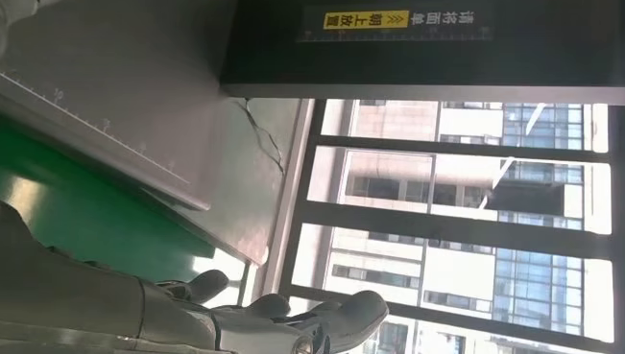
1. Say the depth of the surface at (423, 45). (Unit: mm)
413 mm
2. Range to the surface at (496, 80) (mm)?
391 mm
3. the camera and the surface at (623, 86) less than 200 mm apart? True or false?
false
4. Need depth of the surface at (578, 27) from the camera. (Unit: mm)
387 mm
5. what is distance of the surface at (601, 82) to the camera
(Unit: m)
0.372 m
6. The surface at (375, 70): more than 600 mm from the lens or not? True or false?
false
